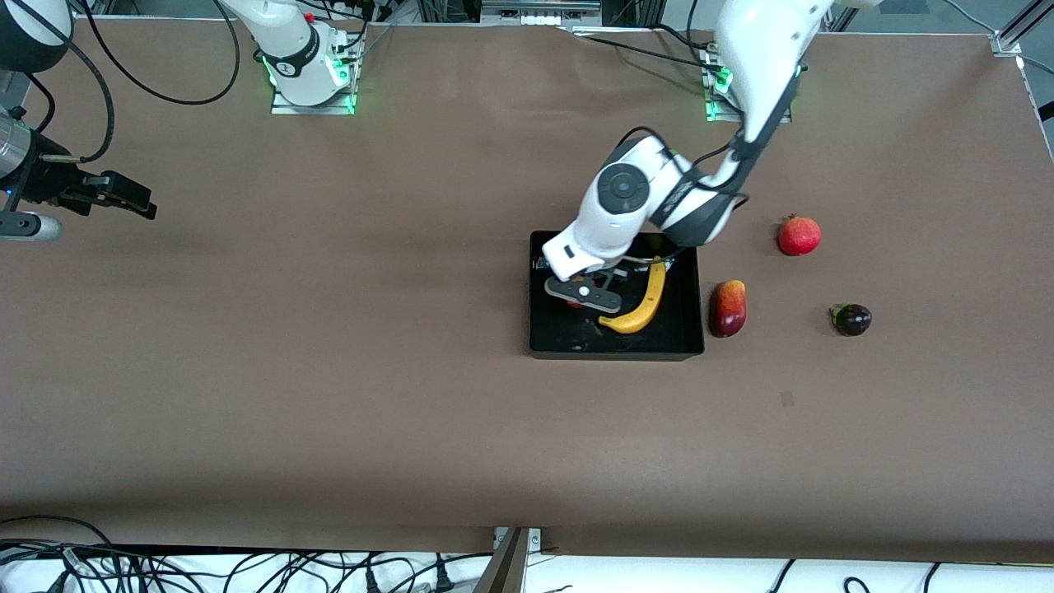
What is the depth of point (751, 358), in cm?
106.9
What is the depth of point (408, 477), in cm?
100.1
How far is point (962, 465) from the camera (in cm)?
100.8
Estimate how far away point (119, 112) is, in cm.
126.5
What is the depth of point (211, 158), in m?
1.219
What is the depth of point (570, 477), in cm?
100.1
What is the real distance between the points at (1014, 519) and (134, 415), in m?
1.655
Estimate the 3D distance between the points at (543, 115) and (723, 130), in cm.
41.4
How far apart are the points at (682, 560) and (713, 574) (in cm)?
5.8
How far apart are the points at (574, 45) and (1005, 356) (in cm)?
113.0
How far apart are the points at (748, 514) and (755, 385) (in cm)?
24.0
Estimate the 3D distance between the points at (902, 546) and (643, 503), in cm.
46.6
